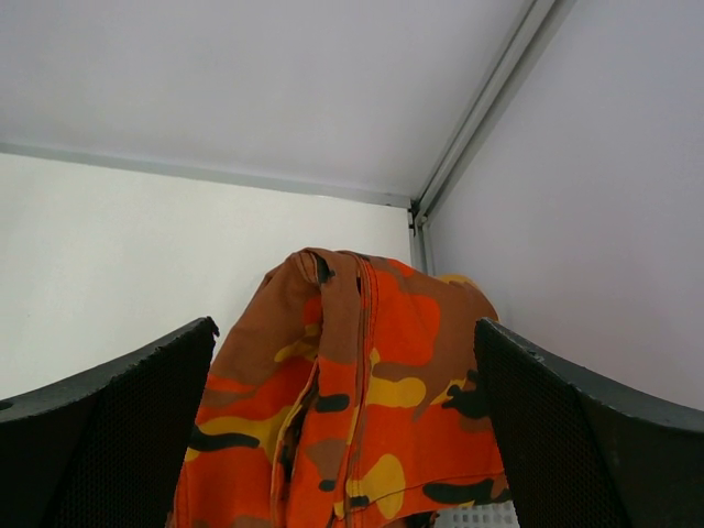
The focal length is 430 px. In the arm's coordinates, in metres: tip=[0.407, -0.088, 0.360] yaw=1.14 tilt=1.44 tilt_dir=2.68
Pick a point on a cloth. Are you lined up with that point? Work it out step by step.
Cloth: at (343, 417)
Going straight down, the gripper lands at: (285, 436)
Gap right in the image ≈ 0.035 m
Gap up in the image ≈ 0.007 m
Image right, in the arm's axes = (cos(yaw), sin(yaw)) = (cos(1.14), sin(1.14)) = (0.418, 0.909)
Image up, in the arm's axes = (-sin(yaw), cos(yaw)) = (-0.909, 0.418)
Move = gap right * image right + gap up * image up = 0.035 * (0.418, 0.909) + 0.007 * (-0.909, 0.418) = (0.008, 0.035) m
Target = tip + move = (0.407, -0.088) + (0.008, 0.035) = (0.415, -0.053) m
Distance to move = sqrt(0.008^2 + 0.035^2) = 0.036 m
Lined up (within 0.02 m)? 0.036 >= 0.02, so no
